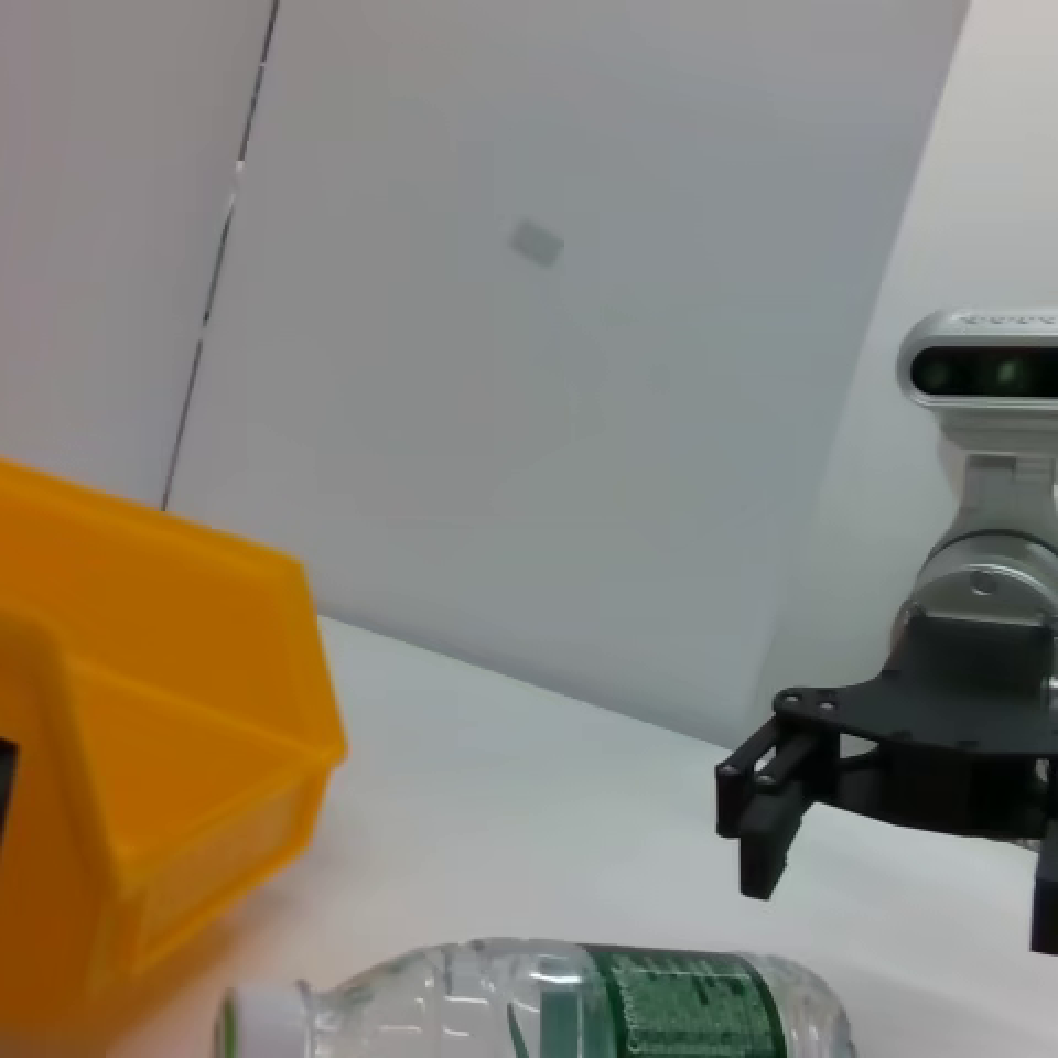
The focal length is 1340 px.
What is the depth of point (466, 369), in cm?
83.7
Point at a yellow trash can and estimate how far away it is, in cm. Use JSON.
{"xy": [179, 737], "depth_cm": 46.7}
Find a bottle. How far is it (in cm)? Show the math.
Pixel: (481, 997)
Opposite edges: (228, 998), (834, 998)
Size in pixels = 834 - 228 = 606 px
Actual size ≈ 17.3 cm
Depth = focal length * actual size / size in pixels = 1340 * 17.3 / 606 = 38.3 cm
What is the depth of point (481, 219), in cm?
82.6
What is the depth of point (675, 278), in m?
0.810
